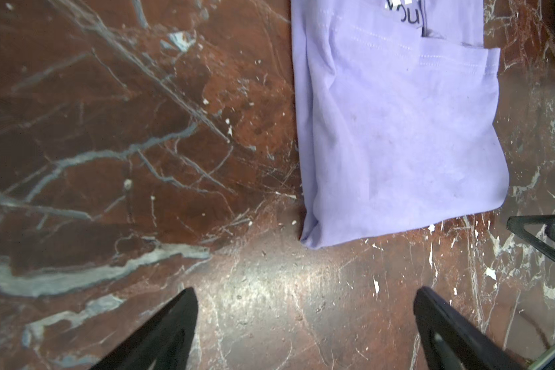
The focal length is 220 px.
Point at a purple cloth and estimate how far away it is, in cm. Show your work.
Position in the image: (403, 162)
Endpoints: (395, 12), (406, 230)
Apparent size = √((406 - 395)² + (230 - 12)²) = 218 px
Physical size ≈ 17.3 cm
Distance = focal length · physical size / apparent size = 220 · 17.3 / 218 = 17.5 cm
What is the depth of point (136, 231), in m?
0.118
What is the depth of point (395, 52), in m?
0.189
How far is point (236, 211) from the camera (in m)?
0.141
